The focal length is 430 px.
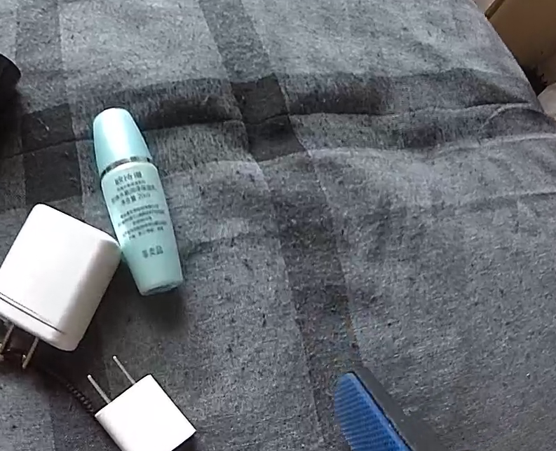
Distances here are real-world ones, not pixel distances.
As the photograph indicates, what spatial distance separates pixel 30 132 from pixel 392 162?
193 millimetres

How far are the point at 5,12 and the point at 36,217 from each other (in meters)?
0.162

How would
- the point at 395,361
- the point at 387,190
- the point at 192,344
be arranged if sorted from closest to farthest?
the point at 192,344, the point at 395,361, the point at 387,190

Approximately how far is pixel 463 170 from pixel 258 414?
0.591 ft

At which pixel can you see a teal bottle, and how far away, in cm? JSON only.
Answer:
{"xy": [137, 201], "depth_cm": 17.1}

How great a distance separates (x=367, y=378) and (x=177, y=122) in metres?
0.154

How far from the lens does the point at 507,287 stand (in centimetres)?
22.1

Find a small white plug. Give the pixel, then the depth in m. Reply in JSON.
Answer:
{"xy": [145, 421], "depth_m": 0.140}

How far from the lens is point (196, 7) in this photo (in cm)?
24.6

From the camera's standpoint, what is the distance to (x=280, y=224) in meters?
0.202

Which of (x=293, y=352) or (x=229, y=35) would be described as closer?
(x=293, y=352)

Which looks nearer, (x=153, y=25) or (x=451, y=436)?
(x=451, y=436)

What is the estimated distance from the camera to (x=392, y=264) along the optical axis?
21.0cm

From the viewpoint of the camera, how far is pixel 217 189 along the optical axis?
0.200 meters

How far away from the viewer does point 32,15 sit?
0.214m

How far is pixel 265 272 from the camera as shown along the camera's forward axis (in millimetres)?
192

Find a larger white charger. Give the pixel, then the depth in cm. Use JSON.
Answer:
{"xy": [54, 278], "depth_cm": 14.9}

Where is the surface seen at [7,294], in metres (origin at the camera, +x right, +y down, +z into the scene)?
(-0.104, 0.027, 0.143)

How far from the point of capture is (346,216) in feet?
0.698

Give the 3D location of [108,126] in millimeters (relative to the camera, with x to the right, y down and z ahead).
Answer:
(-75, -46, 182)
